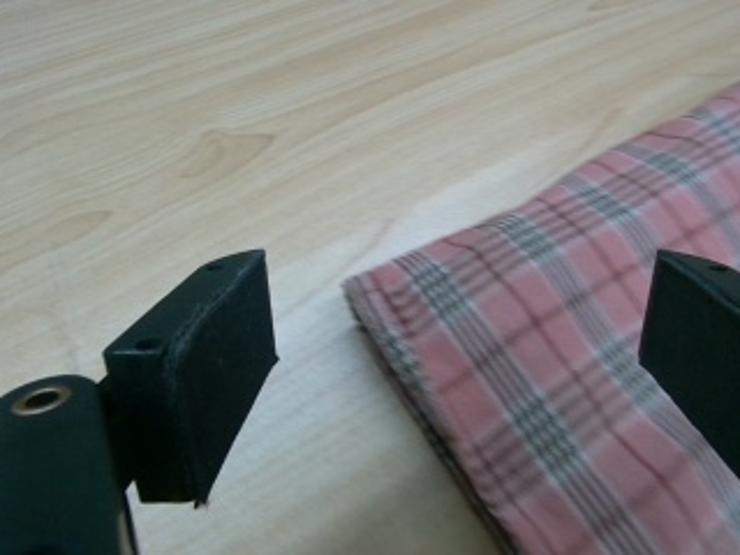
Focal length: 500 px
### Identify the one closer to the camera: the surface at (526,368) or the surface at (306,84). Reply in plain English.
The surface at (526,368) is in front.

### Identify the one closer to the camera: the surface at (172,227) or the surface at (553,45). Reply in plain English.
The surface at (172,227) is in front.

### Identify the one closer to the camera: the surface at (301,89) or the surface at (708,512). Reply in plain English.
The surface at (708,512) is in front.

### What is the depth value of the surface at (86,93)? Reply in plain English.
Somewhere near 22.9 centimetres.

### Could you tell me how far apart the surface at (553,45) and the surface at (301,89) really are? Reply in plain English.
~12.1 centimetres

